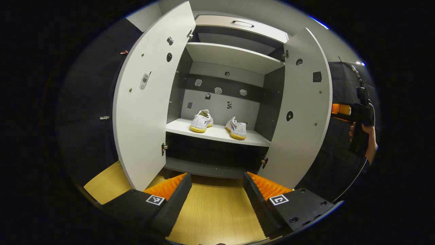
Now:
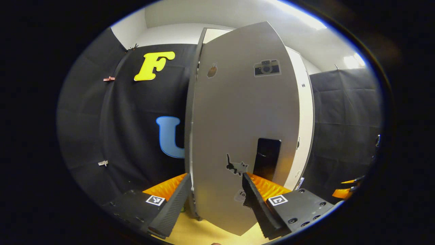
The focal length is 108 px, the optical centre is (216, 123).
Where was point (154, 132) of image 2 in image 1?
hidden
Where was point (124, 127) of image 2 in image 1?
hidden
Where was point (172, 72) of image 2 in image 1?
hidden
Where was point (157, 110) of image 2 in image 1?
hidden
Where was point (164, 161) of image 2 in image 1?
hidden
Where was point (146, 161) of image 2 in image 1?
hidden
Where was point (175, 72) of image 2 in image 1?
hidden
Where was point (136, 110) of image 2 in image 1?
hidden
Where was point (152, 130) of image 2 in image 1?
hidden
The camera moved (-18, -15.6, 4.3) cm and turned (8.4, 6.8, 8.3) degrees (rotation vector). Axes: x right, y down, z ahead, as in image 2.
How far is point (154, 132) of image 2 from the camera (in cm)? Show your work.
Match in image 1: hidden, so can't triangulate
Depth ~ 60.8 cm
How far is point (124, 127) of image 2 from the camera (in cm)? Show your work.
Match in image 1: hidden, so can't triangulate
Depth ~ 56.2 cm
